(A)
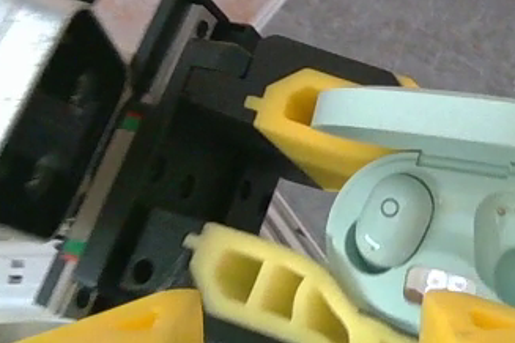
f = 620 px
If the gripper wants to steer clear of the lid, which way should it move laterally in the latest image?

left

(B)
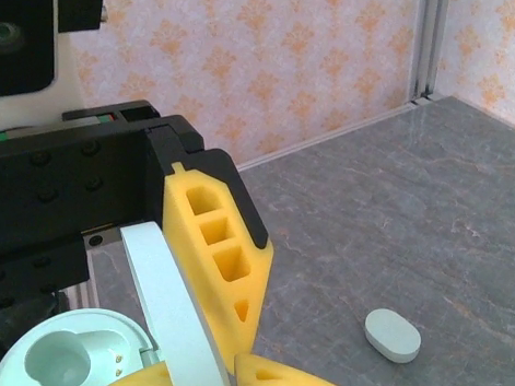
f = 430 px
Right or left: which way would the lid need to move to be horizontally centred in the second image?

right

